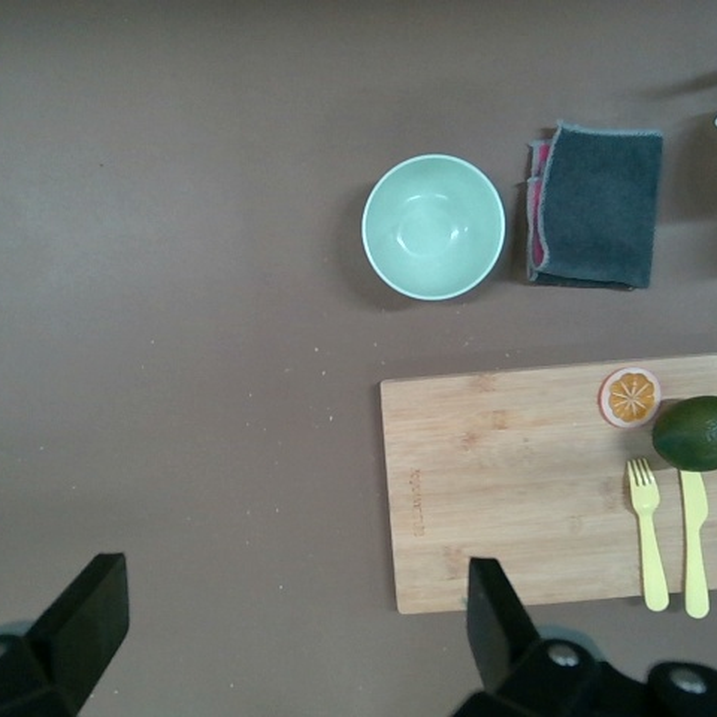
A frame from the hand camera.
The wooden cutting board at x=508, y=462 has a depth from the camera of 55.2 centimeters.
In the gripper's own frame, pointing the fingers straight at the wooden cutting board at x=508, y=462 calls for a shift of 17.4 centimeters right and 8.2 centimeters down.
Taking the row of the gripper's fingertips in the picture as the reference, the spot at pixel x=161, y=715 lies below it.
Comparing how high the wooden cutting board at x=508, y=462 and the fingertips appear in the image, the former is higher.
